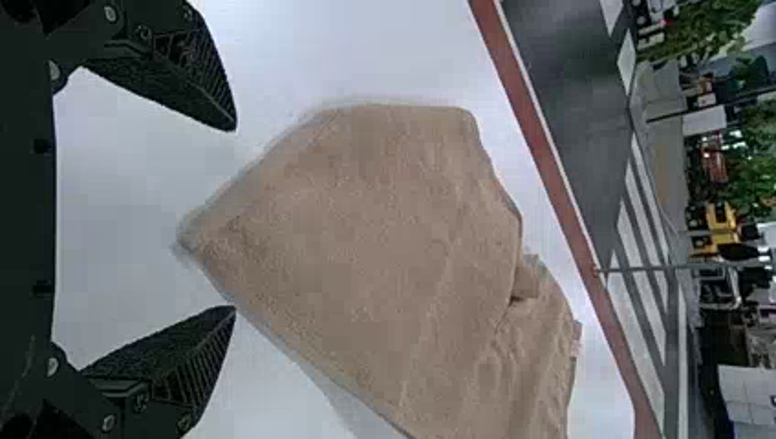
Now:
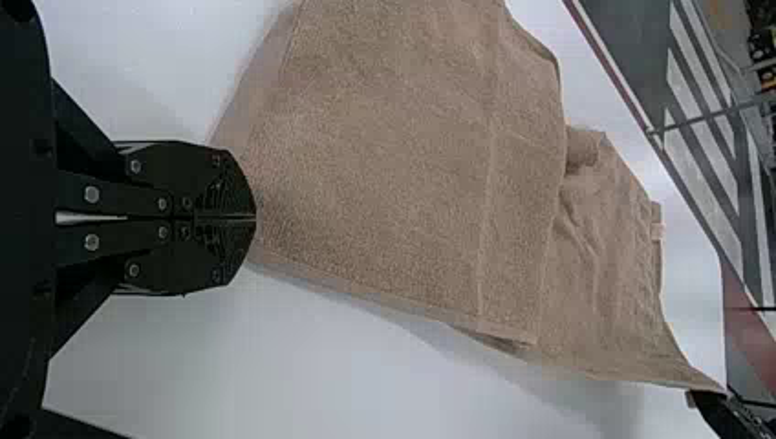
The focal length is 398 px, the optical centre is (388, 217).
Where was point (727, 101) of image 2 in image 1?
[665, 257]
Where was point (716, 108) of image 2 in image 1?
[655, 263]
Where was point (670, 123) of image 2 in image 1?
[615, 266]
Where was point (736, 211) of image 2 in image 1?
[663, 361]
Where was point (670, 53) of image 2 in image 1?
[622, 203]
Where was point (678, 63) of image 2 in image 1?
[628, 213]
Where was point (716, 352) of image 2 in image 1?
out of view
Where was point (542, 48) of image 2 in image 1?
[511, 201]
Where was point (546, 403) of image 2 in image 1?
out of view
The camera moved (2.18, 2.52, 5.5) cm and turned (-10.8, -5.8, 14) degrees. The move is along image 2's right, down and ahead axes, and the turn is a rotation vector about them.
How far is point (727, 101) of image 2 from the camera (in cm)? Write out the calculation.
In image 1: (665, 257)
Lens distortion: small
Without the rotation = (665, 257) rotated by (10.8, 5.8, -14) degrees = (726, 102)
Parallax in x = 726 - 727 = -1 px, too small to triangulate
Depth ≈ 532.8 cm
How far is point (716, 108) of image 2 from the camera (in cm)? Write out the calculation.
In image 1: (655, 263)
Lens distortion: small
Without the rotation = (655, 263) rotated by (10.8, 5.8, -14) degrees = (715, 112)
Parallax in y = 112 - 108 = 4 px, too small to triangulate
Depth ≈ 485.8 cm
